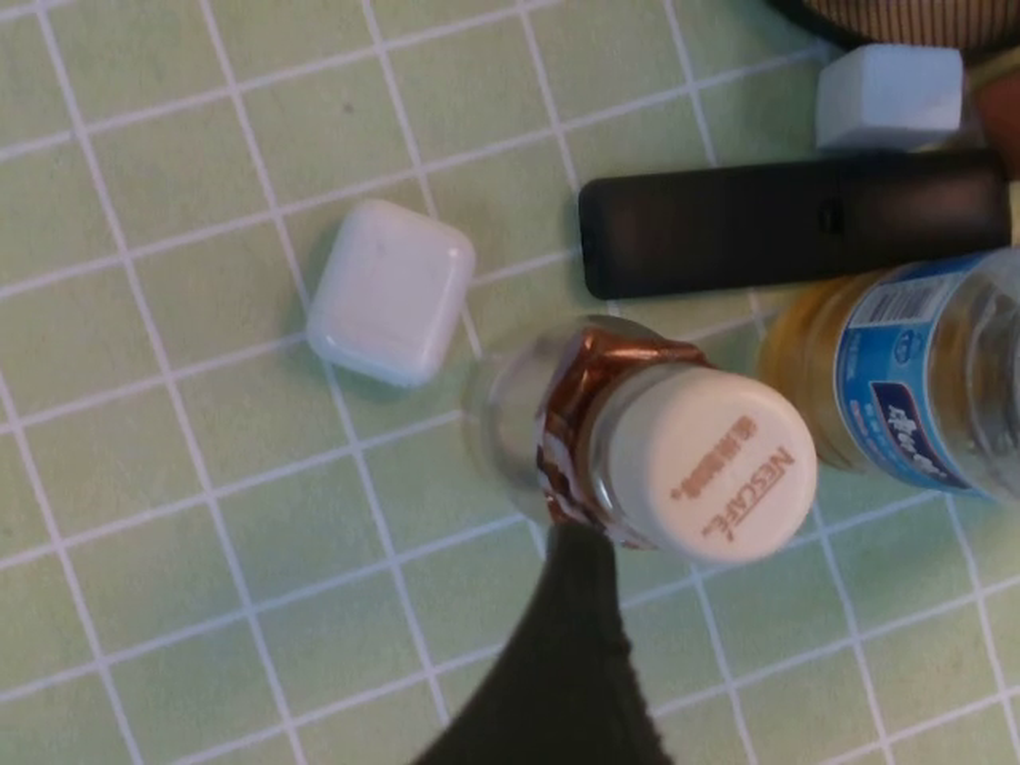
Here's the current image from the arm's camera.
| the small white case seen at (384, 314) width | 42 mm. |
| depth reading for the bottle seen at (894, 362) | 237 mm. |
